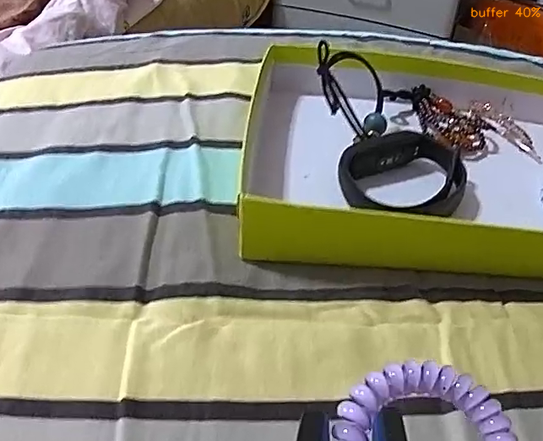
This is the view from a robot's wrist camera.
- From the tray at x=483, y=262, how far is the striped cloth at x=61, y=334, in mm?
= 180
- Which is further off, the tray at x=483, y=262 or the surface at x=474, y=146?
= surface at x=474, y=146
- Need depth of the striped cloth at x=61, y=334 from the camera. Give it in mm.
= 193
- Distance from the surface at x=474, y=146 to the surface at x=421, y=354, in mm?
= 145
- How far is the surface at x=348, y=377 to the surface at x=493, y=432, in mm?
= 70
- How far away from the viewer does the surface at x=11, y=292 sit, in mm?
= 208
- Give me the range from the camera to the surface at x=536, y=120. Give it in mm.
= 322
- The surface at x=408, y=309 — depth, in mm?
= 206
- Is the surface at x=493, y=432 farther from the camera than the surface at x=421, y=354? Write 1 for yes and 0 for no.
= 0
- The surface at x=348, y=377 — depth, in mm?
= 182
